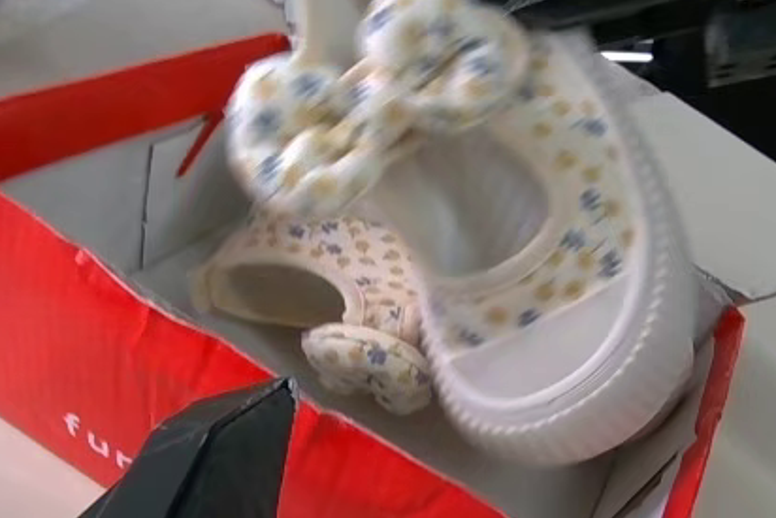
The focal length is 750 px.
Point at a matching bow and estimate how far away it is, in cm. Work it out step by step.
Location: (319, 132)
Edges: (239, 174), (498, 12)
Size in the image = √((498 - 239)² + (174 - 12)²) = 305 px
Physical size ≈ 6.9 cm
Distance from the camera = focal length · physical size / size in the image = 750 · 6.9 / 305 = 17.0 cm
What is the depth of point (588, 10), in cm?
16.6
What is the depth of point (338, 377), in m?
0.239
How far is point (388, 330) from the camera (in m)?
0.235
